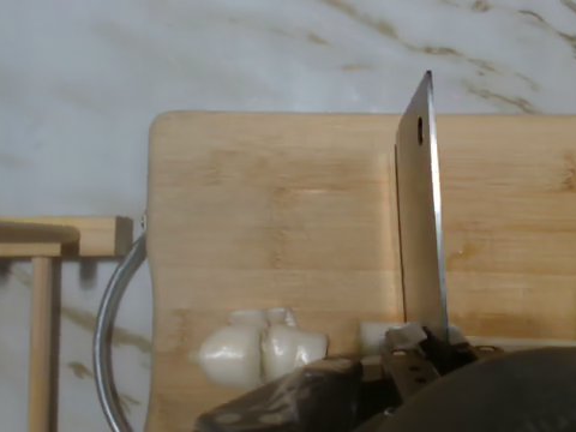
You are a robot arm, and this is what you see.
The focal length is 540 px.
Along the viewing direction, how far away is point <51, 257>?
27.8 cm.
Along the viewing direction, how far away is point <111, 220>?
26.8 cm.
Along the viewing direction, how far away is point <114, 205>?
29.0 cm.
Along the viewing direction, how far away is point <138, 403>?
27.9 cm.
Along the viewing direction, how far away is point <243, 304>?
26.2 cm.
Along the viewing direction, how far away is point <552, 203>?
25.4 cm.
